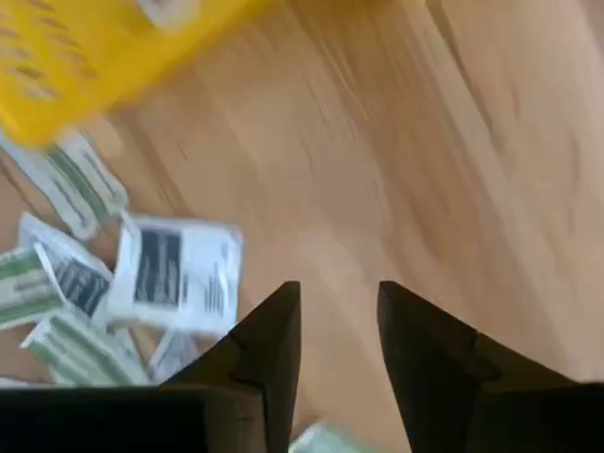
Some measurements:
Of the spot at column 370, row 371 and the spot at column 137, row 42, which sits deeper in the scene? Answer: spot at column 370, row 371
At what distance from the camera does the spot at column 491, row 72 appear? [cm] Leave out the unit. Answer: 15.4
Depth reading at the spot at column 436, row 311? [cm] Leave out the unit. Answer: 8.5
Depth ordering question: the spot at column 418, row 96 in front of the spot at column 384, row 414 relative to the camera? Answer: yes
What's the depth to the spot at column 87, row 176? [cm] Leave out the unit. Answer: 17.9
